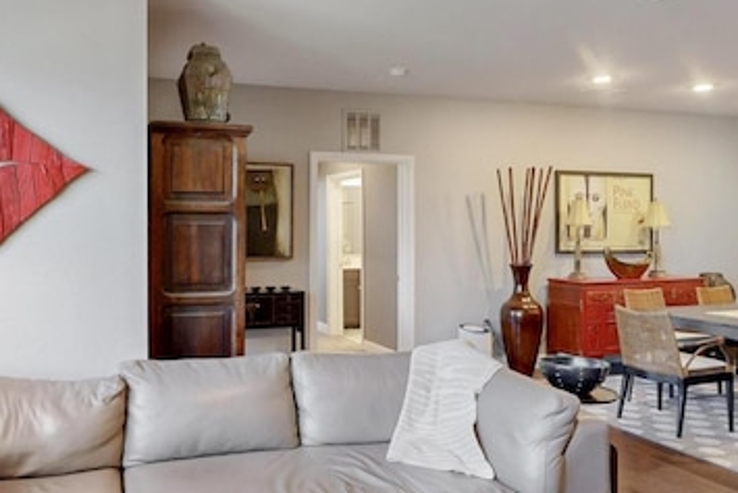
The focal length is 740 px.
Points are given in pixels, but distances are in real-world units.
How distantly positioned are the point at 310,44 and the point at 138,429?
9.80ft

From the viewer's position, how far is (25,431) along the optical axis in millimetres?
2755

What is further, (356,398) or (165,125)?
(165,125)

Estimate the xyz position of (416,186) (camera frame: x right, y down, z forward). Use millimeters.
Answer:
(448, -554, 6807)

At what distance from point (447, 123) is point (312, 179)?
1.38 m

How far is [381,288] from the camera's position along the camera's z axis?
7941mm

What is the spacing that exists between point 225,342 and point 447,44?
241cm

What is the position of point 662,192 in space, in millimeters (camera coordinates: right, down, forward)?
(3075, -566, 7567)

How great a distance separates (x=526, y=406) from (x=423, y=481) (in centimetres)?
43

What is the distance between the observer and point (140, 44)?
3457 mm

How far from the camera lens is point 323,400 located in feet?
9.90

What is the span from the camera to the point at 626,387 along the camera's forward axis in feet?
16.7

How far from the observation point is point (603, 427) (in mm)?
2545

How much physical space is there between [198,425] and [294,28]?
104 inches

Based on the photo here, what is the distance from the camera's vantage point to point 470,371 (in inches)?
114

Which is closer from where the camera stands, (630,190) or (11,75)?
(11,75)

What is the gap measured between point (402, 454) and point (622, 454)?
1953 millimetres

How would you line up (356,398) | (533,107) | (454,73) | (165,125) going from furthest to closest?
(533,107)
(454,73)
(165,125)
(356,398)

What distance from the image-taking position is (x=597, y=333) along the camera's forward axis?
6554 millimetres

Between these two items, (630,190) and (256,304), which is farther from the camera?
(630,190)

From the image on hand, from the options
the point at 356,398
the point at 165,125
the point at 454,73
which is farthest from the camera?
the point at 454,73

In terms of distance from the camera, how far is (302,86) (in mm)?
6485

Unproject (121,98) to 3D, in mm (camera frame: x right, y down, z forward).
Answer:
(-1103, -665, 3443)
